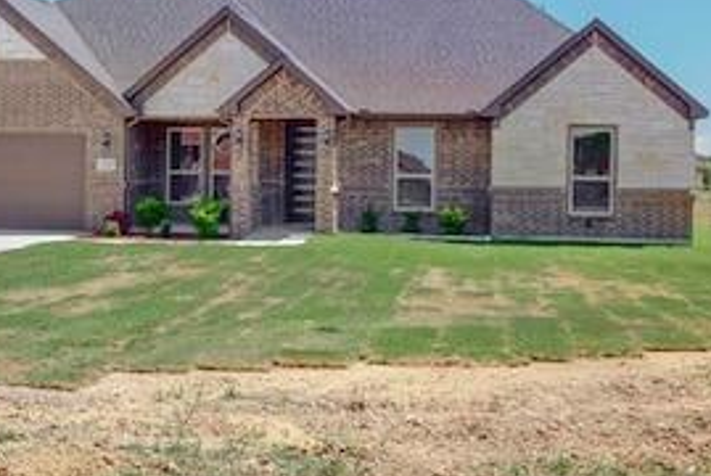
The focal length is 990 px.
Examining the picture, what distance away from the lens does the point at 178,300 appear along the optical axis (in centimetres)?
1308

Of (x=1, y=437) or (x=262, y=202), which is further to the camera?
(x=262, y=202)

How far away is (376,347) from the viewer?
1008 centimetres

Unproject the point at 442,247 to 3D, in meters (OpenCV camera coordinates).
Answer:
(1.78, 0.17, 20.18)

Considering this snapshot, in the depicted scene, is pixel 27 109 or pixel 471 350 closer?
pixel 471 350

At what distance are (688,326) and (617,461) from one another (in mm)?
5657

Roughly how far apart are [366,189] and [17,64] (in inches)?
336

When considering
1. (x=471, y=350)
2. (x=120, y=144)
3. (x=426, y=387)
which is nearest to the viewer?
(x=426, y=387)

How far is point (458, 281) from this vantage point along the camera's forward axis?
599 inches

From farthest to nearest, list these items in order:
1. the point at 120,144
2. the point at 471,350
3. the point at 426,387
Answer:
1. the point at 120,144
2. the point at 471,350
3. the point at 426,387

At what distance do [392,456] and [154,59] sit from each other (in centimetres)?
1980

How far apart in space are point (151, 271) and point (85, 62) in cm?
948

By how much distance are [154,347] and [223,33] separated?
14.0 meters

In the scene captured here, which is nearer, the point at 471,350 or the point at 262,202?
the point at 471,350

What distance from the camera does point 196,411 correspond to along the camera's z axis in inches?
296

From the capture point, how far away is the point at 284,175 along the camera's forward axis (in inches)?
971

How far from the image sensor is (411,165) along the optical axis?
23611 mm

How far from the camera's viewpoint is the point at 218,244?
67.1 ft

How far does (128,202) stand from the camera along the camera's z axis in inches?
912

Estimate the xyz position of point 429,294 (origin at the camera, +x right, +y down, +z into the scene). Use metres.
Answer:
(1.04, 0.78, 13.85)

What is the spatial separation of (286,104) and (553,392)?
14.6m

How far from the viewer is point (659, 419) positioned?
7.42 metres

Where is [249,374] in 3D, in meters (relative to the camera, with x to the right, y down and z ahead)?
(-0.93, 1.20, 8.91)
